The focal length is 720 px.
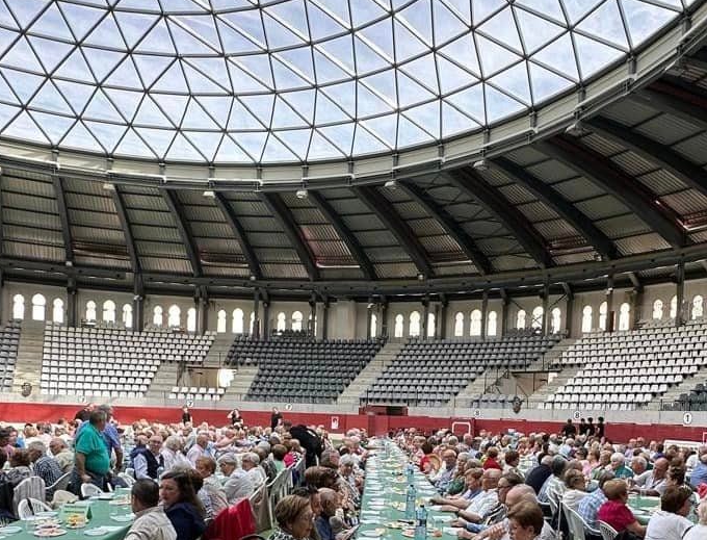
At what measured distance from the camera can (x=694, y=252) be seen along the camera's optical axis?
1456 inches

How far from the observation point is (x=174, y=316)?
185 ft

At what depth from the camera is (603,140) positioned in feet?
110

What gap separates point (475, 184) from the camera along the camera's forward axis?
40.7 metres

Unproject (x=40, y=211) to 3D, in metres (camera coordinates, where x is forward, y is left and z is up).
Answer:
(48.38, 20.11, 3.60)

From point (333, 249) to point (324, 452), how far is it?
3554 centimetres

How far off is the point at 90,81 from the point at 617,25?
83.6 ft

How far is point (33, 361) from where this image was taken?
4791 centimetres

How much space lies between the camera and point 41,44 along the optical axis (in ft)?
118

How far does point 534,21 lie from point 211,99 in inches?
718

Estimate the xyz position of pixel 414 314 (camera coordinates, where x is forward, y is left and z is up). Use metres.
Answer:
(54.76, -4.69, -3.48)

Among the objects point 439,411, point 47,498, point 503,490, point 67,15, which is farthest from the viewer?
point 439,411

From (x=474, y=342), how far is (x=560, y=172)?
15.5 m

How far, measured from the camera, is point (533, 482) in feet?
44.2

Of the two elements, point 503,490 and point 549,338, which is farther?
point 549,338

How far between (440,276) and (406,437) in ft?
70.9

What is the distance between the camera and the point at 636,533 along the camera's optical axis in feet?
30.3

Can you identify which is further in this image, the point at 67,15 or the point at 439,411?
the point at 439,411

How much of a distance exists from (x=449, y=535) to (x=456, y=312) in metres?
44.5

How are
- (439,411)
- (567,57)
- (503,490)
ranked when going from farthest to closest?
1. (439,411)
2. (567,57)
3. (503,490)

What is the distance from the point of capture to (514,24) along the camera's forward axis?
2864cm

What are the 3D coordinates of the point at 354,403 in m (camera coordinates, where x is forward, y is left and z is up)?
(45.95, -0.07, -8.61)
